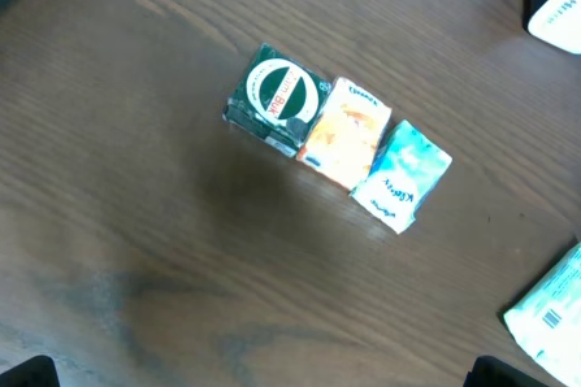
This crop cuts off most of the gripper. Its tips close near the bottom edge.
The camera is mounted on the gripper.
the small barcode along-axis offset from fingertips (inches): 8.3
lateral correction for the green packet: right
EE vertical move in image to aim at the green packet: up
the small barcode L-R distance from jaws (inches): 9.6 to the right
